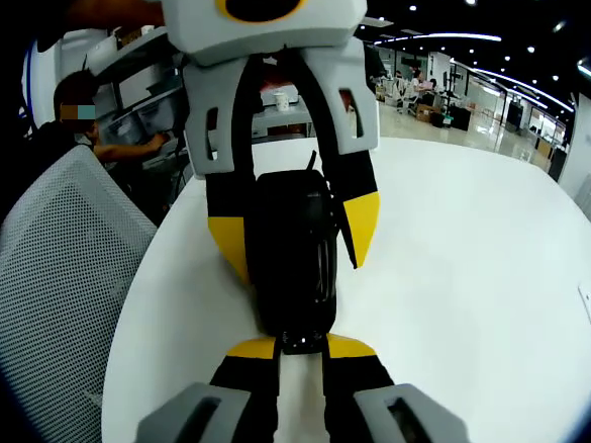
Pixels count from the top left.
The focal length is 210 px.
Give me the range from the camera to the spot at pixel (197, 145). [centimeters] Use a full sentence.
The range from the camera to the spot at pixel (197, 145) is 9.8 cm.
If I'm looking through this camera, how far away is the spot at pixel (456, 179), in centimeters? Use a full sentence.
In this image, the depth of the spot at pixel (456, 179) is roughly 27.3 cm.
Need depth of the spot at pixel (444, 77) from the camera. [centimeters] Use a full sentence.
In this image, the depth of the spot at pixel (444, 77) is roughly 328.1 cm.
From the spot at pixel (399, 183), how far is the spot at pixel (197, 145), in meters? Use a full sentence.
As the crow flies, the spot at pixel (399, 183) to the spot at pixel (197, 145) is 0.254 m.
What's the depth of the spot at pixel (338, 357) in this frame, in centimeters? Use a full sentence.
Seen from the camera, the spot at pixel (338, 357) lies at a depth of 7.7 cm.
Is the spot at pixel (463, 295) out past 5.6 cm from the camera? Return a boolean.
true
